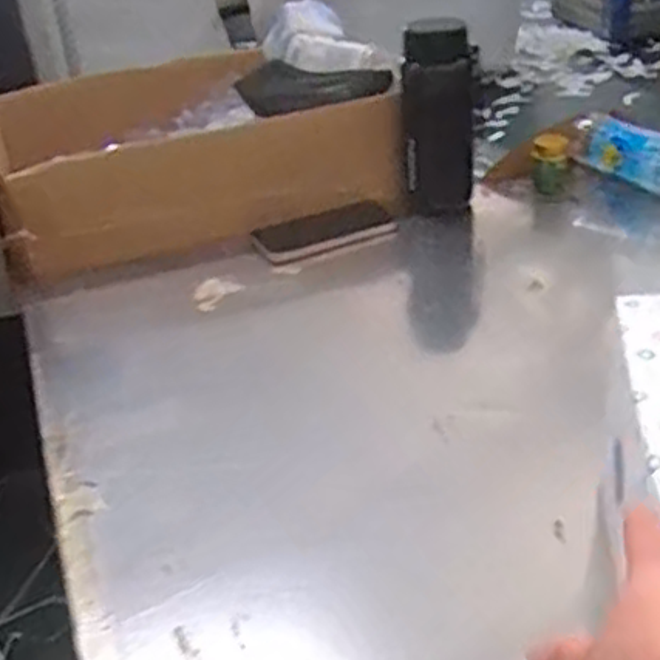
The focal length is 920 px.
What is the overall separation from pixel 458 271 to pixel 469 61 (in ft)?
0.772

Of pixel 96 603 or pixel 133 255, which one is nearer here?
pixel 96 603

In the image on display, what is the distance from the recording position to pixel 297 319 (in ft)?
3.280

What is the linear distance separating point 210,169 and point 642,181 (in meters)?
0.503

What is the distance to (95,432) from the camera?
2.612 feet

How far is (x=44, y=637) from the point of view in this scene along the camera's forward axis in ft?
5.069

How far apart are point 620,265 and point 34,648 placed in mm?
1129

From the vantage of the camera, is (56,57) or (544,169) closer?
(544,169)

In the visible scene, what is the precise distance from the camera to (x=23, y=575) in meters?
1.823

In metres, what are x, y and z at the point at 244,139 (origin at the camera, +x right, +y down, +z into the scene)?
(-0.103, -0.230, 1.114)

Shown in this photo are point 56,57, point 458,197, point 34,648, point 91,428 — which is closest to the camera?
point 91,428

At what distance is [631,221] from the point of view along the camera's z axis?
3.454 ft

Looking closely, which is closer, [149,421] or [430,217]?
[149,421]

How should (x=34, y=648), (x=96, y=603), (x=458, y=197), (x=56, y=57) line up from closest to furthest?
(x=96, y=603), (x=458, y=197), (x=56, y=57), (x=34, y=648)

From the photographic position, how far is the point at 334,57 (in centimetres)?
118.7

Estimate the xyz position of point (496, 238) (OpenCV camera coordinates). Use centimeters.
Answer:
(20.3, -11.1, 111.2)

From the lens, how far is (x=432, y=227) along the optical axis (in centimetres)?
107.3

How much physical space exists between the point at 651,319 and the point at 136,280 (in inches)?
23.90

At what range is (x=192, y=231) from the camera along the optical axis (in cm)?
113.2

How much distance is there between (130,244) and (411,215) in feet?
1.102

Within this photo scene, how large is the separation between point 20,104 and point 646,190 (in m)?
0.912

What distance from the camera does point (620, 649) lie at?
0.360m

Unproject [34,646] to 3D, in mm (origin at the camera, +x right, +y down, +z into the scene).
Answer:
(-490, 526, 1538)
